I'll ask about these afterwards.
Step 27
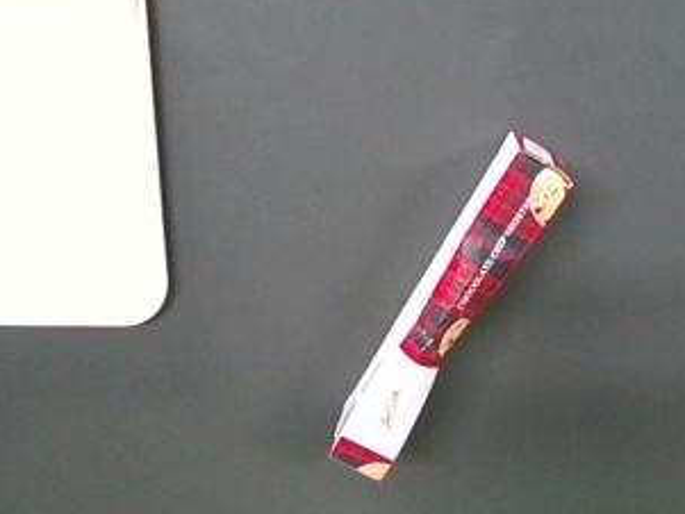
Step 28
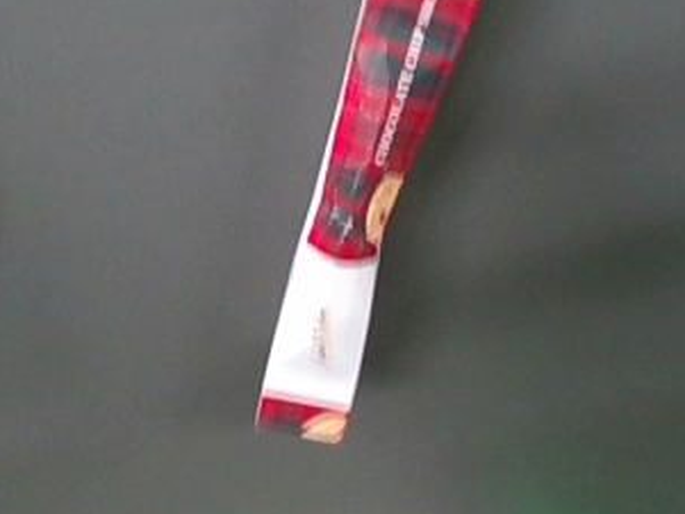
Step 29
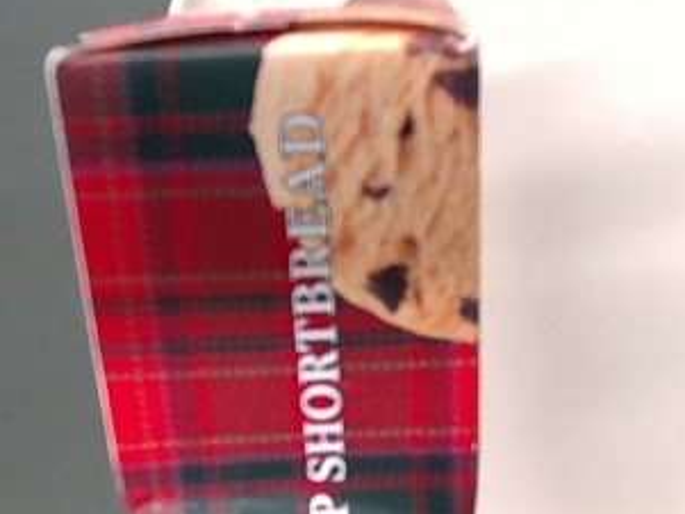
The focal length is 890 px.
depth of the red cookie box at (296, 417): 3.3 inches.
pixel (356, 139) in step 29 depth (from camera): 3.0 inches.
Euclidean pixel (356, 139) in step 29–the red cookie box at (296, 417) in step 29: 1.0 inches.
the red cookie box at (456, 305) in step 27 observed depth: 21.5 inches.
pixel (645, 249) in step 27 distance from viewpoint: 23.7 inches.
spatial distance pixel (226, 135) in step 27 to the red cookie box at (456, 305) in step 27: 7.7 inches.
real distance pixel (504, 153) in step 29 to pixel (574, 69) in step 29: 1.5 inches.
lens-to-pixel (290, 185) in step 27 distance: 24.1 inches.
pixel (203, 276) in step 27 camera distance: 24.9 inches.
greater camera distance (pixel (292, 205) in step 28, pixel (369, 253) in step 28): Pixel (292, 205) in step 28.
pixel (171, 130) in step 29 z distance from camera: 3.0 inches.
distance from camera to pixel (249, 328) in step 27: 25.2 inches.
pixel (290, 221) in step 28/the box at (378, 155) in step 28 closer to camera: The box at (378, 155) in step 28.
